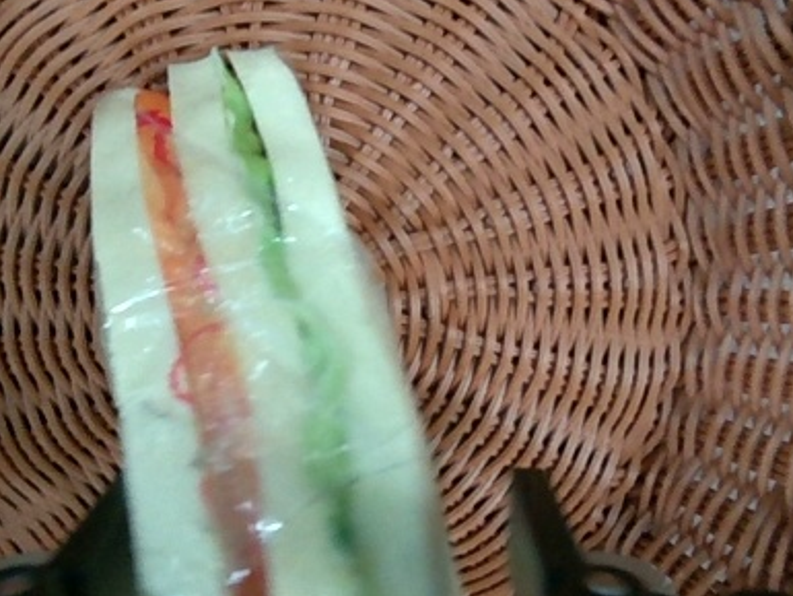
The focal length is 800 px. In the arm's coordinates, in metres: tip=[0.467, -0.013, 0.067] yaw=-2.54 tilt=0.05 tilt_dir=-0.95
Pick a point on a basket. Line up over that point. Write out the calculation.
Basket: pixel (662, 151)
Where the gripper would land: (339, 500)
Gap right in the picture ≈ 0.083 m
Gap up in the picture ≈ 0.069 m
Picture right, in the arm's axes = (cos(yaw), sin(yaw)) = (cos(-2.54), sin(-2.54)) = (-0.824, -0.566)
Picture up, in the arm's axes = (-sin(yaw), cos(yaw)) = (0.566, -0.824)
Move = gap right · picture right + gap up · picture up = 0.083 · (-0.824, -0.566) + 0.069 · (0.566, -0.824) = (-0.029, -0.104) m
New position = tip + move = (0.467, -0.013) + (-0.029, -0.104) = (0.438, -0.117) m
Length of the move = √((-0.029)² + (-0.104)²) = 0.108 m
Lined up to begin with (within 0.02 m)? 0.108 ≥ 0.02, so no
